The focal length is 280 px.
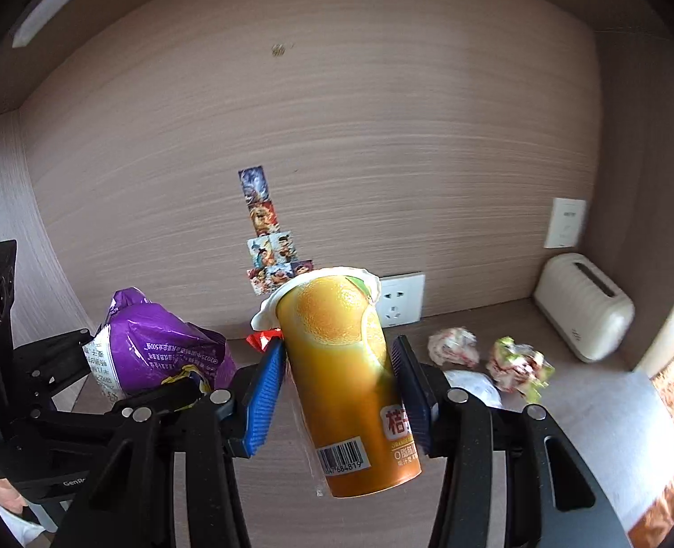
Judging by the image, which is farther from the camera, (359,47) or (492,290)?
(492,290)

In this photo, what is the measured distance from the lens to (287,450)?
24.9cm

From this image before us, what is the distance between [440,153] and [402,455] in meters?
0.29

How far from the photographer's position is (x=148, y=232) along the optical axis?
29.1cm

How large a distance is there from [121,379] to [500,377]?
13.49 inches

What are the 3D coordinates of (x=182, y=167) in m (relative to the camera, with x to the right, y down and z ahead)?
(-0.172, -0.119, 0.255)

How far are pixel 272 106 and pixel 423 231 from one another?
22.5cm

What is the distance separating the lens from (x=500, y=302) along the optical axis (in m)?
0.40

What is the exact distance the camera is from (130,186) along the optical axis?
0.835ft

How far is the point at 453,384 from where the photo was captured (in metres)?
0.24

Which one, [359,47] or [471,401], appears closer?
[471,401]

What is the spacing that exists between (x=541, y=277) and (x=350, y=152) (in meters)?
0.36

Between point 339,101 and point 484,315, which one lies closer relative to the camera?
point 339,101

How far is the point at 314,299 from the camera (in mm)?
113

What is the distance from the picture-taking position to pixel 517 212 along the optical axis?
0.31 m

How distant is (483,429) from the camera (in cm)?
6.0

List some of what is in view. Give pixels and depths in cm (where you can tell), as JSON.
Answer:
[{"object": "orange juice cup", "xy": [345, 377], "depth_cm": 9.8}, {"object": "switch plate", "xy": [564, 223], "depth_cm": 31.7}, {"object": "white ribbed appliance", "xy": [584, 306]}, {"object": "wall socket", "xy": [401, 299], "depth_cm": 36.6}, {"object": "white wad", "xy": [474, 384], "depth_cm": 23.3}]

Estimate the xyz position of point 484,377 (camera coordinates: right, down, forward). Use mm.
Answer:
(158, 111, 249)
